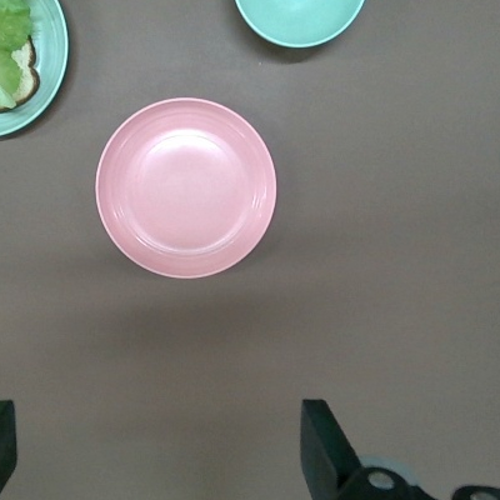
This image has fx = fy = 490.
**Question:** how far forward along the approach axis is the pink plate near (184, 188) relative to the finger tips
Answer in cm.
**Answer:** about 39.4 centimeters

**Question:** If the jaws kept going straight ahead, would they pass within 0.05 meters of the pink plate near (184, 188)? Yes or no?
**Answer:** no

